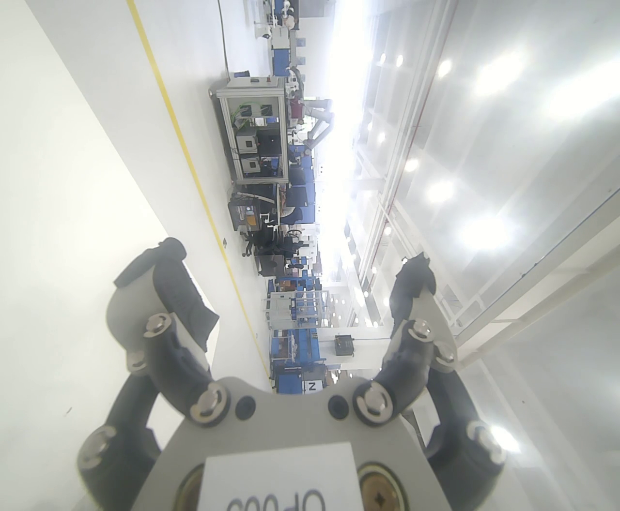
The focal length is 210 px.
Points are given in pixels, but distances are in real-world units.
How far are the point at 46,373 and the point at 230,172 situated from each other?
3293mm

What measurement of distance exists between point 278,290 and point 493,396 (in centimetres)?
552.8

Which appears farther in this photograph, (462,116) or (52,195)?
(462,116)

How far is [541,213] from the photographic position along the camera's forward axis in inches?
135.13

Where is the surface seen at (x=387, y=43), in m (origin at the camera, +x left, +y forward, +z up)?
(-2.311, 5.593, 5.443)

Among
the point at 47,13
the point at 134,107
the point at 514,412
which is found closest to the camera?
the point at 47,13

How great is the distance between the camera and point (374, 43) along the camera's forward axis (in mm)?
5638

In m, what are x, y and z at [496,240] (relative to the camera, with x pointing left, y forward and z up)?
(-3.808, 4.149, 0.260)

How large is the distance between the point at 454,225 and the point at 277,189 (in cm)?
419.9

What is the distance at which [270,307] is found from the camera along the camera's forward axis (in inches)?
232.01

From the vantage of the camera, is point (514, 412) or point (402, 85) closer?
point (514, 412)

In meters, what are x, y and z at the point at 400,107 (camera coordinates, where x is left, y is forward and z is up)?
(-2.736, 5.749, 3.892)

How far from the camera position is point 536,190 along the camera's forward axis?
3417 millimetres

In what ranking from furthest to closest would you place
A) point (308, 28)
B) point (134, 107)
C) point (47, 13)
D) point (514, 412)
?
point (308, 28) > point (514, 412) > point (134, 107) > point (47, 13)

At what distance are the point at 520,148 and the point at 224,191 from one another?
4.744 meters

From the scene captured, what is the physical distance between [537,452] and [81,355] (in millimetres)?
6837

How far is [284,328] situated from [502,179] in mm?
5760

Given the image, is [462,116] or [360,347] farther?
[360,347]

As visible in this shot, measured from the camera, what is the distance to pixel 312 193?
3.648m

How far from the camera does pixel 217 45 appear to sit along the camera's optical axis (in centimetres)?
275.8

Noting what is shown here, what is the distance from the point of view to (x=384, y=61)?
5823 mm

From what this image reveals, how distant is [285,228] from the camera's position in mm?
4515

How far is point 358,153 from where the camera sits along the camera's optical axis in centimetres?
680.7
